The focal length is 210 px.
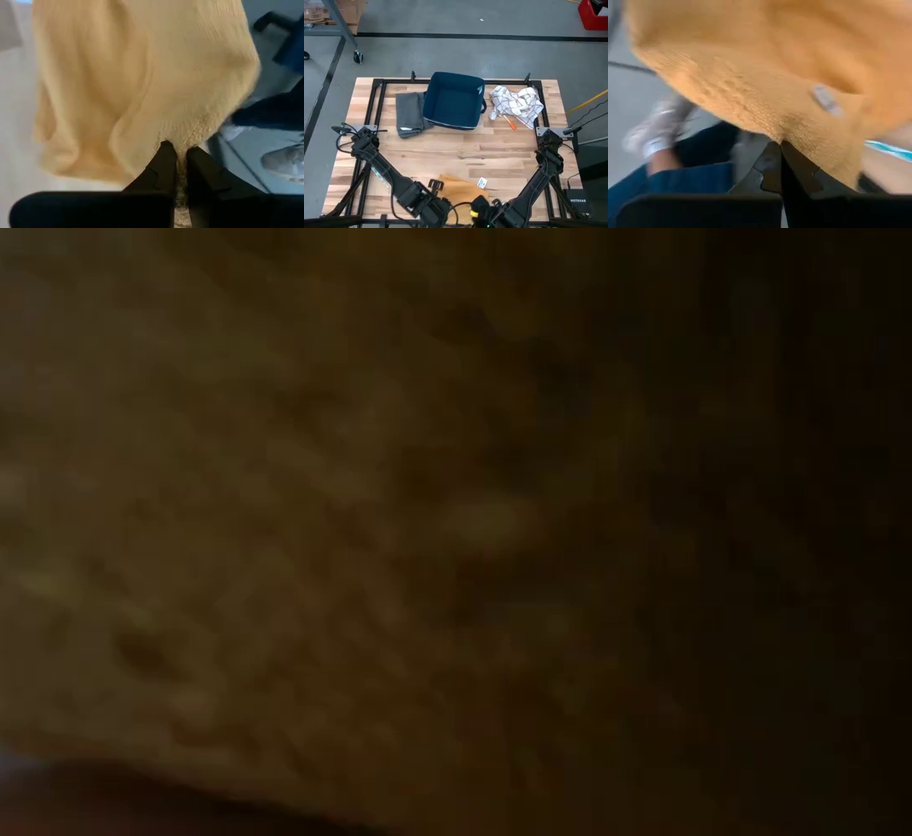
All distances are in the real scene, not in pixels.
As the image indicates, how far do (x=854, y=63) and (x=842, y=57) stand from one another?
14 millimetres

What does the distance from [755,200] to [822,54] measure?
21.9 cm

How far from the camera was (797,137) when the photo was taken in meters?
0.109

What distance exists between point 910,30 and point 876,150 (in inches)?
5.19

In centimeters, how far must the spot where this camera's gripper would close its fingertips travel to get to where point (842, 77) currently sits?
14.8

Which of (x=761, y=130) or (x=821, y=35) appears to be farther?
(x=821, y=35)

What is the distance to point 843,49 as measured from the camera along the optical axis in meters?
0.225

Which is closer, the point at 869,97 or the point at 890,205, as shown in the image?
the point at 890,205

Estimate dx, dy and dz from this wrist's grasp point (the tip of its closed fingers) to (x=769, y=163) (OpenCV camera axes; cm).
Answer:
(-0.8, 0.0, -3.5)

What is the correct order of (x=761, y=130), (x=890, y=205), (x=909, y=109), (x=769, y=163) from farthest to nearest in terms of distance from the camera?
(x=909, y=109) > (x=761, y=130) > (x=769, y=163) > (x=890, y=205)

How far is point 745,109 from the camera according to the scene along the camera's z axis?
112mm

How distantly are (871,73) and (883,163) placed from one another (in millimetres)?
102

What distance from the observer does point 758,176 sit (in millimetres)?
65

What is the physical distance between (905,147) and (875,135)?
0.033 metres

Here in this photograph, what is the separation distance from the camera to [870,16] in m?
0.218

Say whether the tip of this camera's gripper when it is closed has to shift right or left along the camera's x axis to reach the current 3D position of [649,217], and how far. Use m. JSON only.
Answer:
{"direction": "left", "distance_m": 0.030}

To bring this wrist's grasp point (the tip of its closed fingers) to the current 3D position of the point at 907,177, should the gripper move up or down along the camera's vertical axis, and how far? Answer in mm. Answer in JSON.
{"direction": "down", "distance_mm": 50}

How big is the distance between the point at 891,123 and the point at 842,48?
9.6 cm

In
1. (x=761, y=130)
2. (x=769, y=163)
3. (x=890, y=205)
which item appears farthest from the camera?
(x=761, y=130)

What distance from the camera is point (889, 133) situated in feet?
0.726

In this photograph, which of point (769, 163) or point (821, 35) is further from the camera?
point (821, 35)

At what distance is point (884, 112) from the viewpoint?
0.216m

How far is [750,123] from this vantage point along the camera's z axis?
0.111 metres

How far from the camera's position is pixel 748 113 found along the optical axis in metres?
0.112

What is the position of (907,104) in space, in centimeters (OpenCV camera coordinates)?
(15.4, -1.0, 21.1)

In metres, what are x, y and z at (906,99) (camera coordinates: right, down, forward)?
(0.153, -0.016, 0.211)

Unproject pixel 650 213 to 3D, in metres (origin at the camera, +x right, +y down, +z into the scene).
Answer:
(-0.019, 0.017, 0.035)
